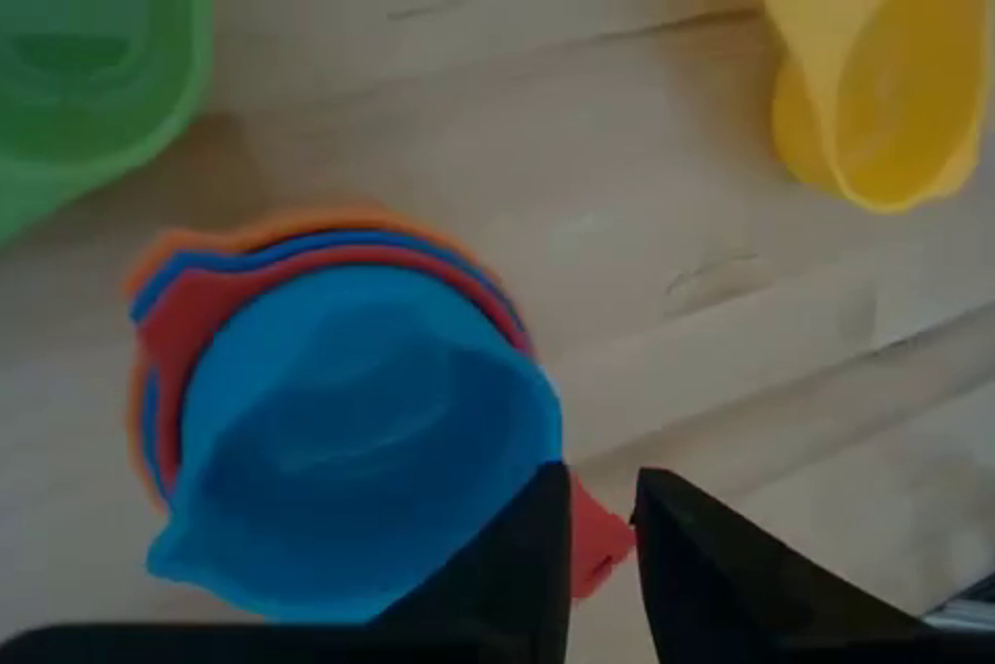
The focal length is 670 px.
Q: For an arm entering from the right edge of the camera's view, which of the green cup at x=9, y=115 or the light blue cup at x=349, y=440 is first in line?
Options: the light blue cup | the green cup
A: the light blue cup
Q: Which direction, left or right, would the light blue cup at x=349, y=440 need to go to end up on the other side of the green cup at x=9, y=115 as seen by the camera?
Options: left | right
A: left
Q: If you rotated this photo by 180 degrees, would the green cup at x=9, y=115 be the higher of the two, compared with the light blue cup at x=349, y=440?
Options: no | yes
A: no
